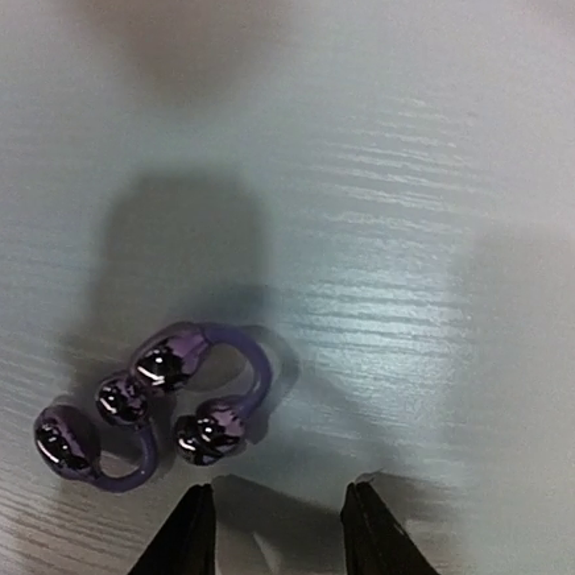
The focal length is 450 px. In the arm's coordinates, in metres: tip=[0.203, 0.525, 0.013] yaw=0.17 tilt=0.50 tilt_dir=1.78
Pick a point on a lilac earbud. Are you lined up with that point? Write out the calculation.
Lilac earbud: pixel (209, 435)
Where the gripper would land: (279, 499)
Error right in the picture ≈ -0.014 m
Error up in the picture ≈ 0.018 m
Picture right, in the arm's axes = (cos(yaw), sin(yaw)) = (cos(0.17), sin(0.17)) = (0.986, 0.169)
Picture up, in the arm's axes = (-sin(yaw), cos(yaw)) = (-0.169, 0.986)
Move = error right × picture right + error up × picture up = -0.014 × (0.986, 0.169) + 0.018 × (-0.169, 0.986) = (-0.017, 0.015) m
Goal = tip + move = (0.203, 0.525) + (-0.017, 0.015) = (0.186, 0.540) m
Length of the move = √((-0.017)² + 0.015²) = 0.023 m
Lined up (within 0.02 m)? 0.023 ≥ 0.02, so no
